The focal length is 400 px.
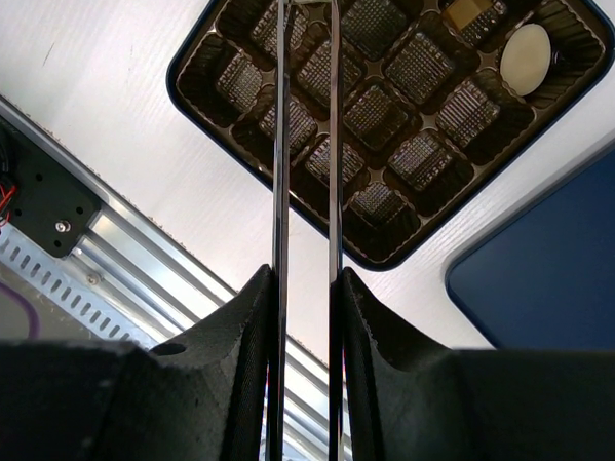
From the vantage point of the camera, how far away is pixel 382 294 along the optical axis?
319mm

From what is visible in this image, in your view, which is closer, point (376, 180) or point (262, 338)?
point (262, 338)

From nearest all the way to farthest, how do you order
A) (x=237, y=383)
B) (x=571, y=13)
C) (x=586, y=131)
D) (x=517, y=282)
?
(x=237, y=383), (x=571, y=13), (x=586, y=131), (x=517, y=282)

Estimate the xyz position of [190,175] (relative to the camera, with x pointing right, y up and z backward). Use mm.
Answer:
(-90, 43, -310)

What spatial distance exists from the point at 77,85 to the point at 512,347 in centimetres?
39.2

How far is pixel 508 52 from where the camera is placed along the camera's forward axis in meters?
0.235

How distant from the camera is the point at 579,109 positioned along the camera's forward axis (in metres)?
0.254

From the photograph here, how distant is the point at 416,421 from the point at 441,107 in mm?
239

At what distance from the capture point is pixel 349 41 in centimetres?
25.2

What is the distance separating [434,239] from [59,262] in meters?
0.317

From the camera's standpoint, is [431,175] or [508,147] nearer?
[508,147]

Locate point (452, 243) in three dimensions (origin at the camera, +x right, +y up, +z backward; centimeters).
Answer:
(10.8, -1.0, -29.7)

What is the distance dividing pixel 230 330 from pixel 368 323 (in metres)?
0.031

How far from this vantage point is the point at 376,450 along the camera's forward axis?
0.068 m

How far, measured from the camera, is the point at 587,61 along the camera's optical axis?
8.17 inches

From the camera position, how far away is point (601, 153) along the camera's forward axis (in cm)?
26.0

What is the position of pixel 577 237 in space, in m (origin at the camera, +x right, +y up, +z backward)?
(0.192, -0.005, -0.280)

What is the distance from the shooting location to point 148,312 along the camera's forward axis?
359 mm

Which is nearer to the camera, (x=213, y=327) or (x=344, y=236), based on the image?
(x=213, y=327)

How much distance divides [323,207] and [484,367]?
0.747 feet

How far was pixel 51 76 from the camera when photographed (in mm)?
300

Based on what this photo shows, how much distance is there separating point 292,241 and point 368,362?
0.253m

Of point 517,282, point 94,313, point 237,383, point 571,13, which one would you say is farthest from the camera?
point 94,313
